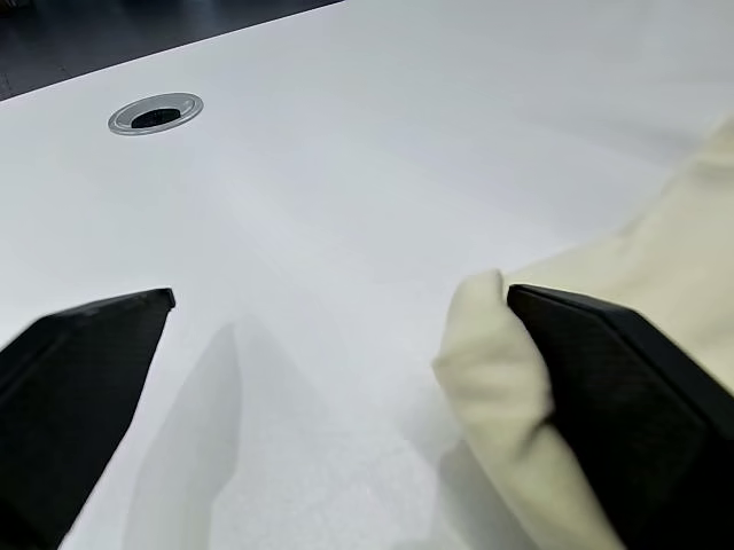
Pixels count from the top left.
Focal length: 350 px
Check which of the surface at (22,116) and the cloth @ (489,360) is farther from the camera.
The surface at (22,116).

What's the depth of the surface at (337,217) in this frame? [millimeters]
Approx. 186 mm.

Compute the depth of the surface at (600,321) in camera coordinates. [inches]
Approx. 2.5 in.

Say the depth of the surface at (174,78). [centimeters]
Approx. 31.3 cm.

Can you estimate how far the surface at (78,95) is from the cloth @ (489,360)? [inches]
Approx. 16.1 in.

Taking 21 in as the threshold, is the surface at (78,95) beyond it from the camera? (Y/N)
N.

